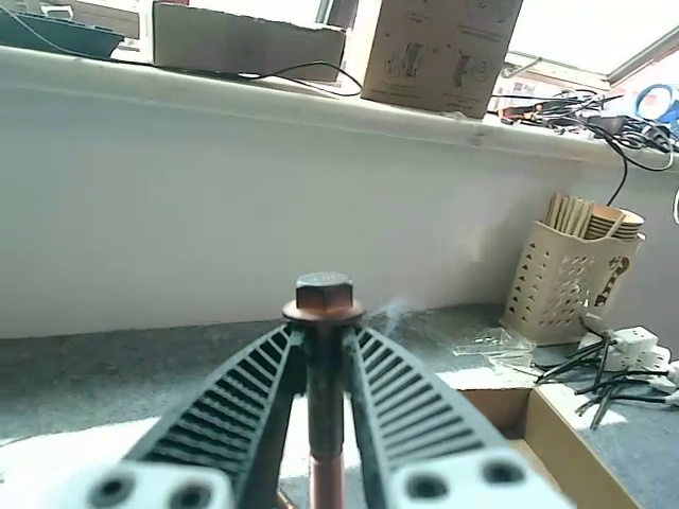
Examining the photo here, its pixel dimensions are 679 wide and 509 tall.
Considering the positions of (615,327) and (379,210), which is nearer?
(379,210)

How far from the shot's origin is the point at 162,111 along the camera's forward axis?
1.453 feet

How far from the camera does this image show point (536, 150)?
0.624 meters

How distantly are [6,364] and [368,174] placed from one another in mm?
406

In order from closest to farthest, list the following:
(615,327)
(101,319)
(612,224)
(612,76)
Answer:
(101,319)
(612,224)
(615,327)
(612,76)

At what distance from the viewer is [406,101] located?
0.571 m

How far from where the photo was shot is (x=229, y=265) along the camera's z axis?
53.3 centimetres

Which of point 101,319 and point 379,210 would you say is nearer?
point 101,319

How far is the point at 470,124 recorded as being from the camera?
1.834 ft

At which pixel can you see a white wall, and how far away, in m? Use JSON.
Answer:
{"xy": [212, 212], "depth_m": 0.501}

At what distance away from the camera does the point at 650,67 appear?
4.415 ft

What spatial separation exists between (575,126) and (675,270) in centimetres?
38.7

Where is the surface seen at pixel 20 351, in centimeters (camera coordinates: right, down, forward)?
(-30.1, 9.2, 45.2)

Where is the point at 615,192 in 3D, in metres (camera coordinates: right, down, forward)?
(0.424, -0.094, 0.736)

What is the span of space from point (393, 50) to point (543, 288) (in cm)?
35.1

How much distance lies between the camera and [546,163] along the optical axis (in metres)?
0.665

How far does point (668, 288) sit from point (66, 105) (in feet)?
3.263

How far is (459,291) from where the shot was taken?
0.697m

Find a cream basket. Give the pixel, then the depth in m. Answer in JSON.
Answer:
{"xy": [573, 278], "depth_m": 0.626}
